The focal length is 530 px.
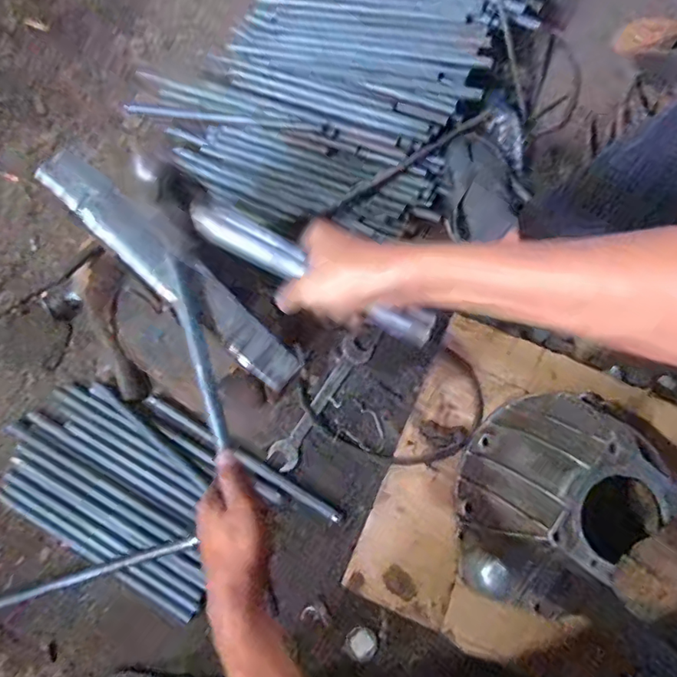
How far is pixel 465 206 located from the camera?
0.85 metres

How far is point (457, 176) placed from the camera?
84.3cm

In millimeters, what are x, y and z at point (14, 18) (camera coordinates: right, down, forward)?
(-593, -588, 969)

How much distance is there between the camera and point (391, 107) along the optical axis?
0.83 metres

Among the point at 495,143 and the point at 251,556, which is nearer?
the point at 251,556

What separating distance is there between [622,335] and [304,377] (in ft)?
1.76

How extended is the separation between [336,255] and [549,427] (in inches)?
17.59

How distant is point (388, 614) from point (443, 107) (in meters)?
0.77

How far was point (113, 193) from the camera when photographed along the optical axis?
0.51 metres

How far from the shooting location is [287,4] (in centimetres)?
86.2

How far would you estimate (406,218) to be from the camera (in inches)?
33.41

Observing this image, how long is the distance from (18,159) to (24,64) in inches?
7.52

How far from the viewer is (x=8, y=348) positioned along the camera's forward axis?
81.3 cm

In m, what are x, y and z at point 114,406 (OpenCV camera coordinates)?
(-0.336, 0.102, 0.793)

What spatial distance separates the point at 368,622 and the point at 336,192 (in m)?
0.65

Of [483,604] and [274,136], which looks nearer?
[483,604]

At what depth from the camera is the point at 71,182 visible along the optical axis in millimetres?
497

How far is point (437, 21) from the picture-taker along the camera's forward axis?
82.6cm

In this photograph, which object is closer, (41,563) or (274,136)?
(41,563)

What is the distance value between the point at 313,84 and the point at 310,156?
116 millimetres

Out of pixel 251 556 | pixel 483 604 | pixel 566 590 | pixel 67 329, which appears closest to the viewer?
pixel 251 556

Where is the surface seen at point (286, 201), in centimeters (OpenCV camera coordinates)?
(-8.2, -21.6, 83.5)

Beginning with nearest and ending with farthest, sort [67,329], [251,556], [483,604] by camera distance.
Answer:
1. [251,556]
2. [483,604]
3. [67,329]
